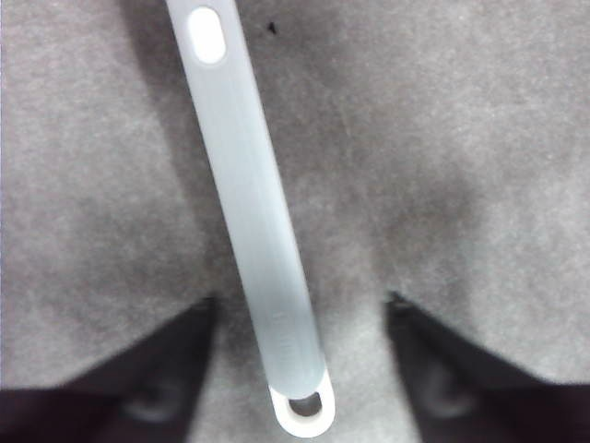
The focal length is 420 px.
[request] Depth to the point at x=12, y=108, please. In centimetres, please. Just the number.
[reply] 13.4
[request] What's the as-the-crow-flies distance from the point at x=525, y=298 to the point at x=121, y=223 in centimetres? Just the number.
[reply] 13.7
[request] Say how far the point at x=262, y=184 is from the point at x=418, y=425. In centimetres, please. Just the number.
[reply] 7.6
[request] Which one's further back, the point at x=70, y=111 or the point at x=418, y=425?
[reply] point at x=70, y=111
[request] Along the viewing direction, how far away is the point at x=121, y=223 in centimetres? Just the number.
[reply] 13.5
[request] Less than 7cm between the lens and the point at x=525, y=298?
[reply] No
